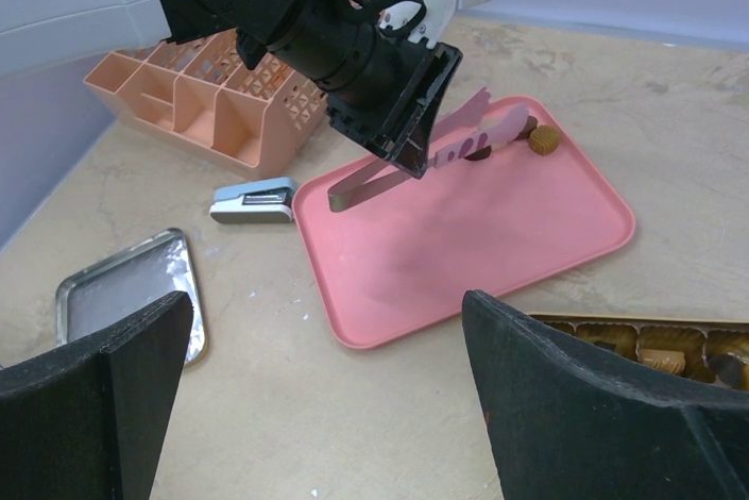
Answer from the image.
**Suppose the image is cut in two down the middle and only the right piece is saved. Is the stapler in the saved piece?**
no

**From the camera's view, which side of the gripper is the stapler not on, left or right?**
right

